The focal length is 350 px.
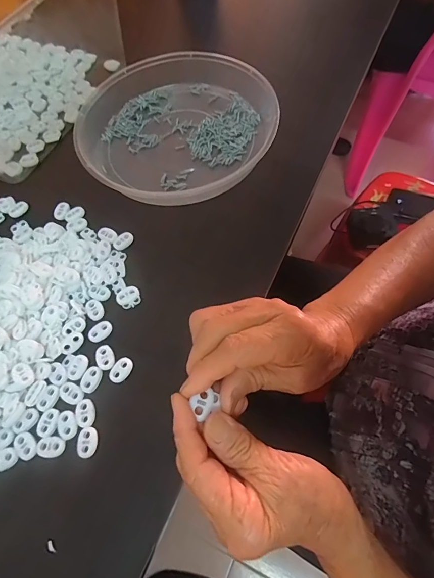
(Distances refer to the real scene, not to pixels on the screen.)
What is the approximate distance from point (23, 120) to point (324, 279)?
48.4 cm

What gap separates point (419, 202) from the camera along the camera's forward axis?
2.322ft

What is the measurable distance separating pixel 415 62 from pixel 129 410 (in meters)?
1.061

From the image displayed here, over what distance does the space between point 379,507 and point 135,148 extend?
461mm

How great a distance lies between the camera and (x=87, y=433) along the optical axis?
0.294 metres

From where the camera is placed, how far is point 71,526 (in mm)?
413

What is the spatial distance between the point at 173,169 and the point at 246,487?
1.119 feet

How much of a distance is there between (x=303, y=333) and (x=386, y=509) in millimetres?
215

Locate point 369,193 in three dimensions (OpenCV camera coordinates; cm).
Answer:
(33.5, -20.9, 76.0)

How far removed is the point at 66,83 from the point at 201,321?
0.459 meters

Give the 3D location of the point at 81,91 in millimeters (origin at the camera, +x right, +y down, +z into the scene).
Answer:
(-192, -279, 488)

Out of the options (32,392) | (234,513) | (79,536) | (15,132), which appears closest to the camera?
(234,513)

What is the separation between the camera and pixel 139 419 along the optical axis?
1.780 ft

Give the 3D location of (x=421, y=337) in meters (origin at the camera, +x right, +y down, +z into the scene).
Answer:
(0.198, 0.047, 0.340)

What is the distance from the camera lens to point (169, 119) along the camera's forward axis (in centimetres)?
45.2

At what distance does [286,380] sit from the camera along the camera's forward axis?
230 mm

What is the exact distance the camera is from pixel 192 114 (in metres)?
0.452

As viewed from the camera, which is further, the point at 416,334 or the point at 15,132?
the point at 15,132

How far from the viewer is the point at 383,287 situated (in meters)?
0.284

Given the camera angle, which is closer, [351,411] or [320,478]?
[320,478]

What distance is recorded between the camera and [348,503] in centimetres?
22.1

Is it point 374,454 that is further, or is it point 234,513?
point 374,454

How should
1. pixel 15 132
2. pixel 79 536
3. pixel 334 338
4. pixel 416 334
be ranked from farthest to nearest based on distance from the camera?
pixel 15 132, pixel 79 536, pixel 416 334, pixel 334 338
